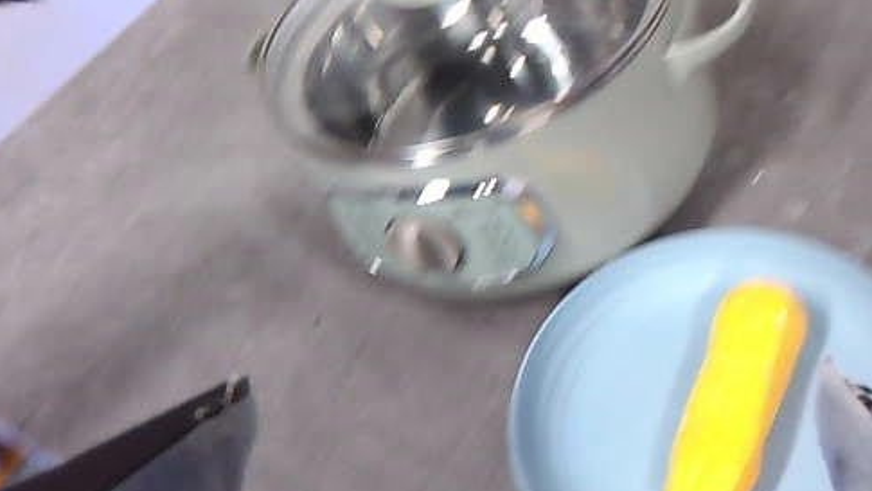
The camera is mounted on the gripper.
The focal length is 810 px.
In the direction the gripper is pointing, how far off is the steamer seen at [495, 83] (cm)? about 42.8 centimeters
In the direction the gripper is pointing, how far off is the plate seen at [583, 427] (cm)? about 23.4 centimeters
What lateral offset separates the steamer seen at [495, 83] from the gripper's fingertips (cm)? left 3.1 centimeters
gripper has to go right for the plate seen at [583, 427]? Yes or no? yes
